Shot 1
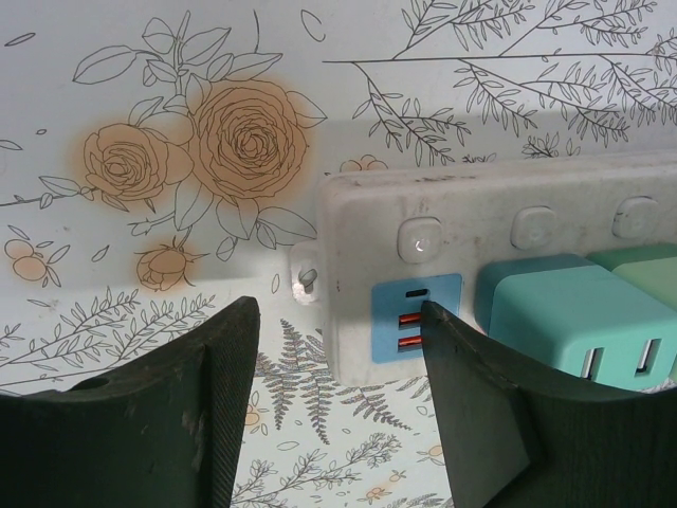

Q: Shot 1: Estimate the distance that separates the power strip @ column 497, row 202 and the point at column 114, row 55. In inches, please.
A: About 5.1 inches
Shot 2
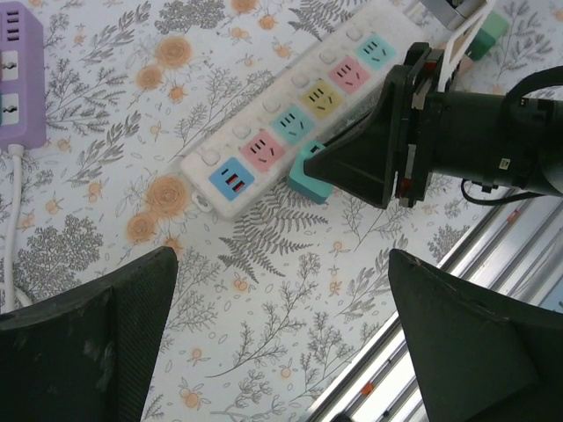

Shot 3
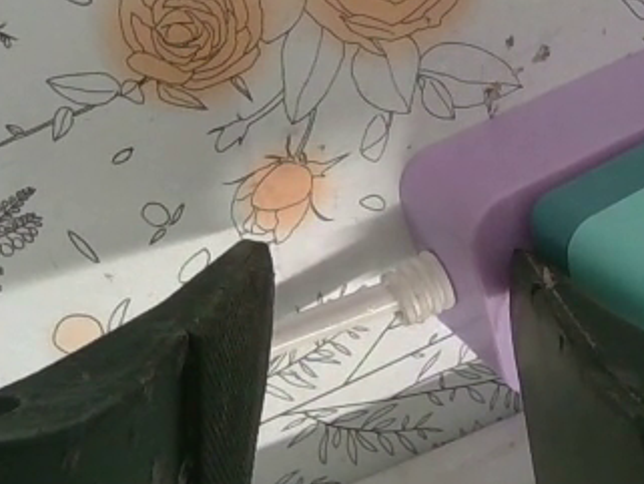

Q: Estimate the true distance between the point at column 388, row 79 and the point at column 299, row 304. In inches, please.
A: About 2.1 inches
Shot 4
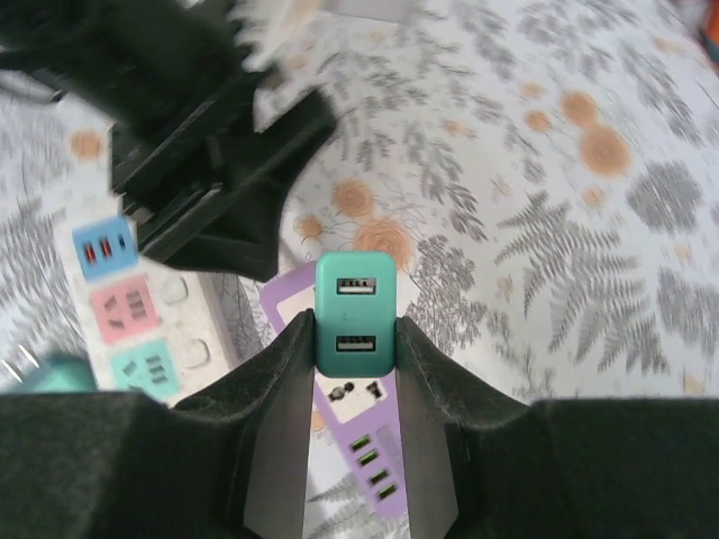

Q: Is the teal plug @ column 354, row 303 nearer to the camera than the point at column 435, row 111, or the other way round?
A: The teal plug @ column 354, row 303
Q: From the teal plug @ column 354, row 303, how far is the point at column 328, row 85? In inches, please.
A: About 10.2 inches
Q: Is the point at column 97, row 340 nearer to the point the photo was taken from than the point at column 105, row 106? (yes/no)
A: No
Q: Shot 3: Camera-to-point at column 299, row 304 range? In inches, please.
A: About 6.9 inches
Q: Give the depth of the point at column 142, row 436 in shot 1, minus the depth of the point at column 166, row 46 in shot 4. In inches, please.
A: -3.6 inches
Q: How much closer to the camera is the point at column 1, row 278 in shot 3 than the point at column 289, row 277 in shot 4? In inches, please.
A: 5.1 inches
